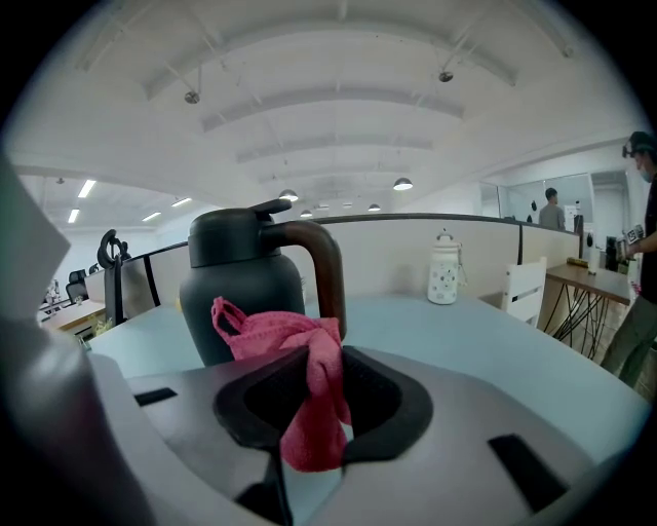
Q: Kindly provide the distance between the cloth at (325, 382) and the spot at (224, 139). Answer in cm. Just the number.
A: 448
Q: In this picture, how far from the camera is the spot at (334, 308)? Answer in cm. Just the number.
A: 12
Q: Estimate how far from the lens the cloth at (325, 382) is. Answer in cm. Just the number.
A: 9
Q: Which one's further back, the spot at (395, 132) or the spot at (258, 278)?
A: spot at (395, 132)
